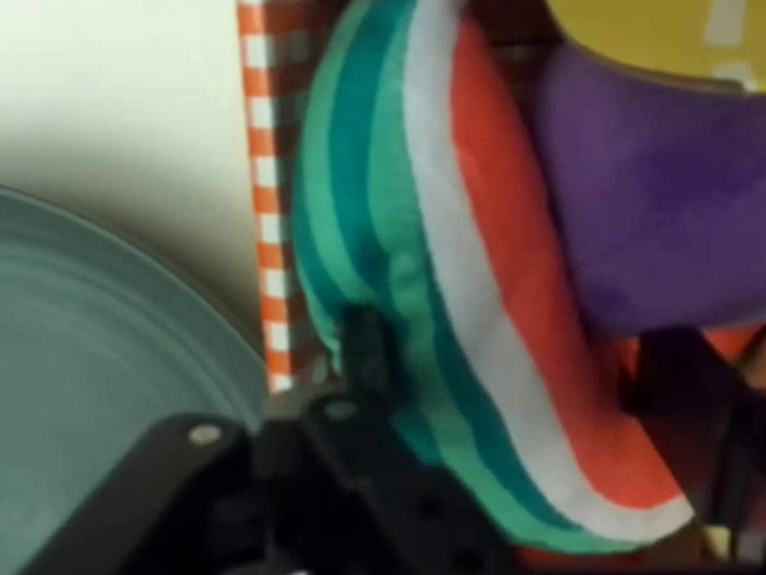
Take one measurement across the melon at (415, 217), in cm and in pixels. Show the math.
True size ≈ 9.9 cm
Endpoints: (335, 31), (559, 552)
Apparent size = sqrt((559 - 335)^2 + (552 - 31)^2) = 567 px
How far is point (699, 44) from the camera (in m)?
0.118
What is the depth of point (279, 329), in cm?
16.9
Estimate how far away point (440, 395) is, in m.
0.144
